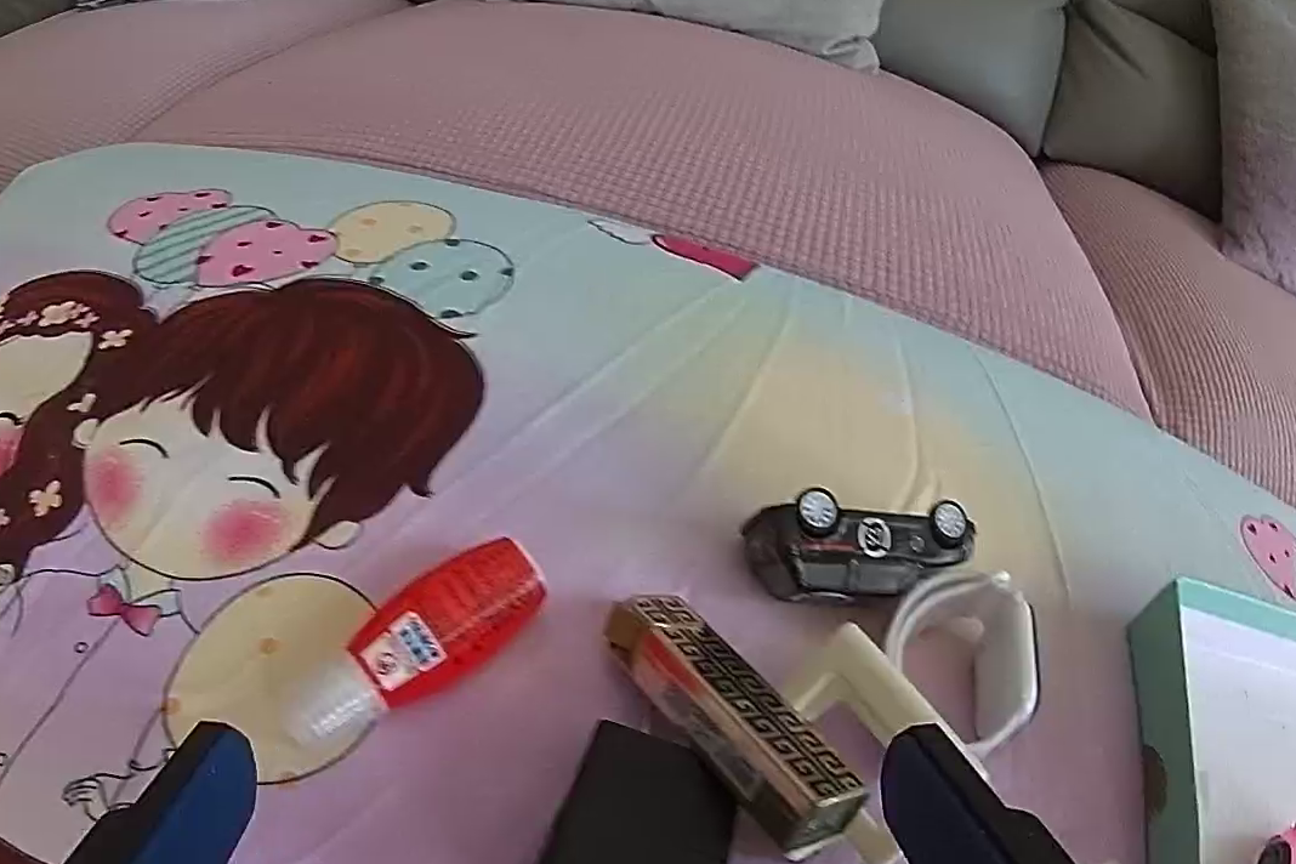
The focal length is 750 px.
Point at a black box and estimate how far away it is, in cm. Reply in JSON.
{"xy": [629, 854], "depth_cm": 14.6}
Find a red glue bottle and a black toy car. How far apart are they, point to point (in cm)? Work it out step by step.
Red glue bottle: pixel (444, 631), depth ~ 18.3 cm
Black toy car: pixel (858, 539), depth ~ 19.9 cm
Gap across the image ~ 11.5 cm
Depth gap = 19.9 - 18.3 = 1.6 cm
Distance = sqrt(gap across the image**2 + depth gap**2) = sqrt(11.5**2 + 1.6**2) = 11.6 cm
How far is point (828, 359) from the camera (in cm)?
28.8
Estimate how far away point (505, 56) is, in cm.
50.9
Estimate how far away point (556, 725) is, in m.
0.188
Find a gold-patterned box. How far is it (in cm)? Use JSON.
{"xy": [737, 726], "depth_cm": 15.4}
